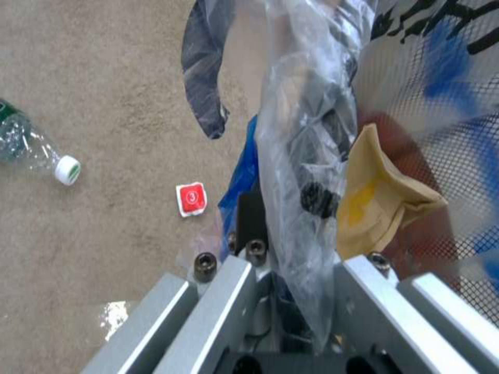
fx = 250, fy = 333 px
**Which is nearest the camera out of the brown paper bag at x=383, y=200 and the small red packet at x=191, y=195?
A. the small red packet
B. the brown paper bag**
B

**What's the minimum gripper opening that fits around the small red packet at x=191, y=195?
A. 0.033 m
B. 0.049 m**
B

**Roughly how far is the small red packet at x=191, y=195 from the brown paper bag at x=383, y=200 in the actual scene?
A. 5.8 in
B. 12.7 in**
B

